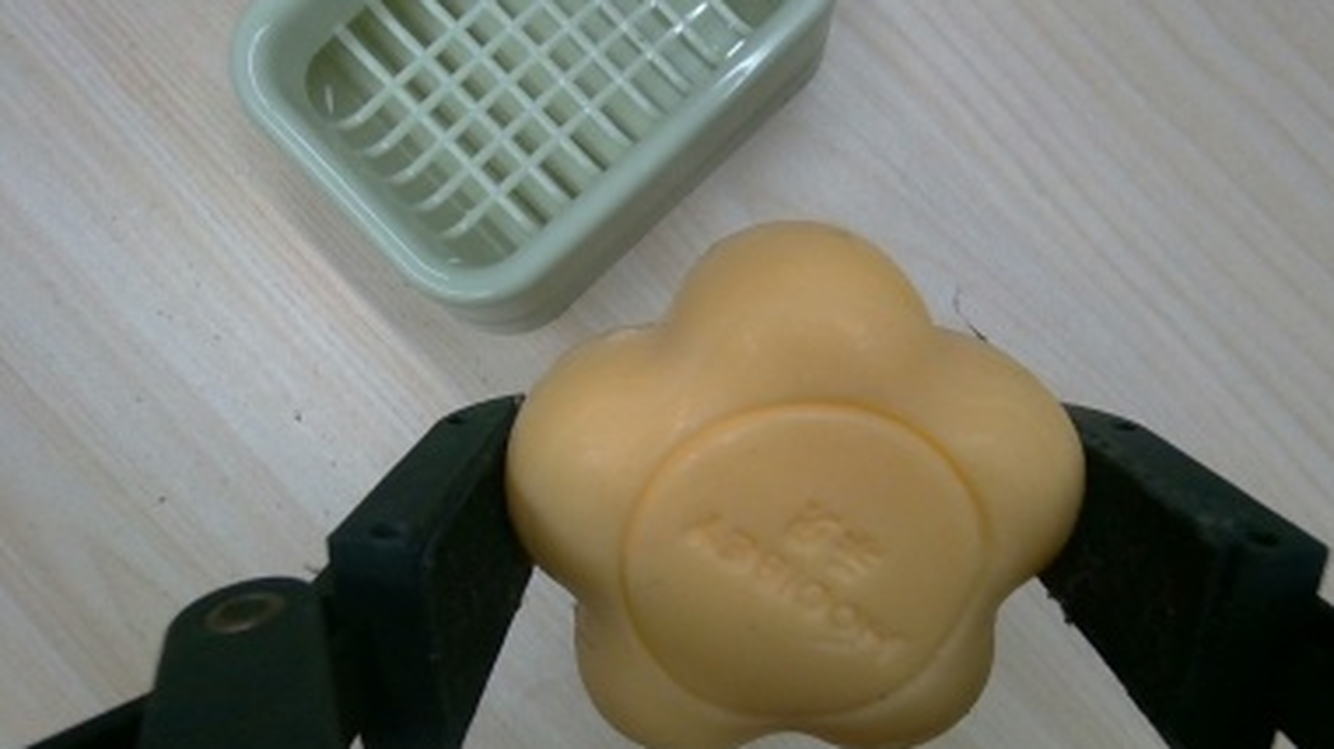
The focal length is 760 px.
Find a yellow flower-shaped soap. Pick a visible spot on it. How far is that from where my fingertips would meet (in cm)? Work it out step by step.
Where the fingertips would meet: pixel (773, 446), depth ≈ 11.2 cm
Yellow flower-shaped soap: pixel (793, 463), depth ≈ 7.0 cm
Forward = object depth - fingertip depth = 7.0 - 11.2 = -4.2 cm
Right of the fingertips ≈ -0.2 cm
Down from the fingertips ≈ -0.1 cm
Total distance = √(forward² + right² + down²) = √((-4.2)² + (-0.2)² + (-0.1)²) = 4.2 cm
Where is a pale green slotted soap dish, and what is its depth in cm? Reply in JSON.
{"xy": [505, 113], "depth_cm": 18.3}
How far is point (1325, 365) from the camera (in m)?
0.199
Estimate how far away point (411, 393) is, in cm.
18.9
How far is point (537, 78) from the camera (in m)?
0.181
